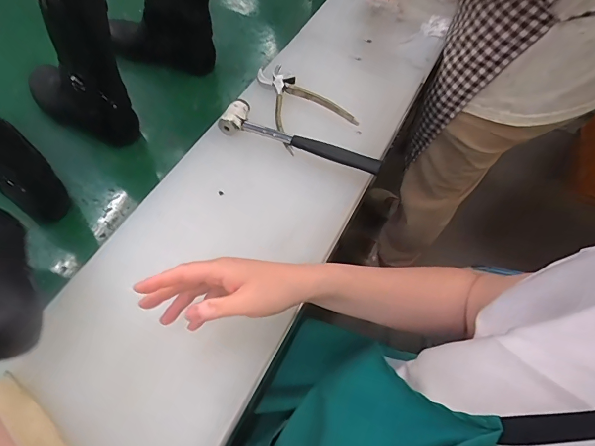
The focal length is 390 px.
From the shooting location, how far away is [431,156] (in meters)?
0.818

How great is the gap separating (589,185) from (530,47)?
125.2 centimetres

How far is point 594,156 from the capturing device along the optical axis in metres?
1.476

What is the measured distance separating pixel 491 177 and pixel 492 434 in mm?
1554

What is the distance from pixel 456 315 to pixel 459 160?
0.468 meters

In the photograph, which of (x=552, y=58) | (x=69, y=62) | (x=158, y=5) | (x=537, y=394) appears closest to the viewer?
(x=537, y=394)

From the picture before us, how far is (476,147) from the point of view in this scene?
30.07 inches

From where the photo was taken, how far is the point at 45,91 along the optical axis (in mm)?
600

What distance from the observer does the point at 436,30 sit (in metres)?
0.706

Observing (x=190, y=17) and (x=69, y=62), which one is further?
(x=190, y=17)

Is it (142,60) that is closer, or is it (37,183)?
(37,183)

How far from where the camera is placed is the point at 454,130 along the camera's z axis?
0.734m

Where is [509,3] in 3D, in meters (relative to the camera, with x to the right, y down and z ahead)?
(0.279, -0.292, 0.552)

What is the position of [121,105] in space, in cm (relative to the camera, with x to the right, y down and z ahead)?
(-25.6, -17.1, 54.4)

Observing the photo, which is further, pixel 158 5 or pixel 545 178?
pixel 545 178

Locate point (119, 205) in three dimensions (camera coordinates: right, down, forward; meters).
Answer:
(-0.257, -0.025, 0.540)

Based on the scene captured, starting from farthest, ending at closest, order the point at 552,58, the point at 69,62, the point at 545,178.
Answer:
the point at 545,178, the point at 552,58, the point at 69,62

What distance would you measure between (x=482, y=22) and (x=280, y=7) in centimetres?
57.6

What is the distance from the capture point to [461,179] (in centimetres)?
86.0

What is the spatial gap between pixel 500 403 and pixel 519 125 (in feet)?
1.779

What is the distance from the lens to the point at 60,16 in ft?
1.377

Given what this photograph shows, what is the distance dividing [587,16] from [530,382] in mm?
510

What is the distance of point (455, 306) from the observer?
422mm
